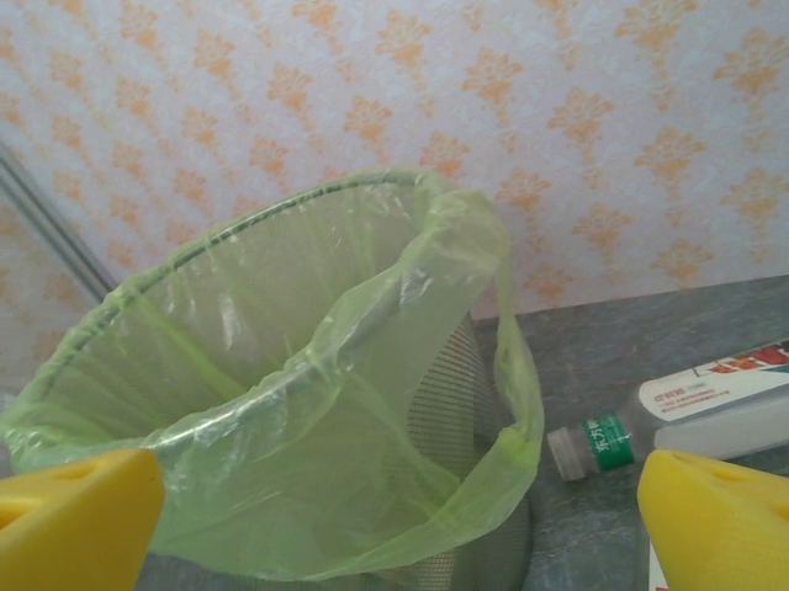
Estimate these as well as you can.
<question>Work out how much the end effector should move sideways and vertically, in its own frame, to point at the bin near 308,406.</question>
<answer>Left: 3 centimetres, down: 4 centimetres</answer>
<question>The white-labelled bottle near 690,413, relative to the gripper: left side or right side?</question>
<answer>Right</answer>
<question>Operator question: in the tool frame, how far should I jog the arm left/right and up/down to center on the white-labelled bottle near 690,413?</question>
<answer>Right: 21 centimetres, down: 16 centimetres</answer>
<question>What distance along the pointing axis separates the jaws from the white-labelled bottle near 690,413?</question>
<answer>20 centimetres</answer>
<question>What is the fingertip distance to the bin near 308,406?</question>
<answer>9 centimetres</answer>
